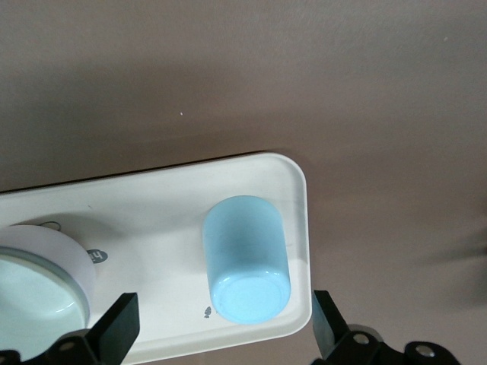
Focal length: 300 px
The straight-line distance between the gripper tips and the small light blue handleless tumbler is 5.5 cm.
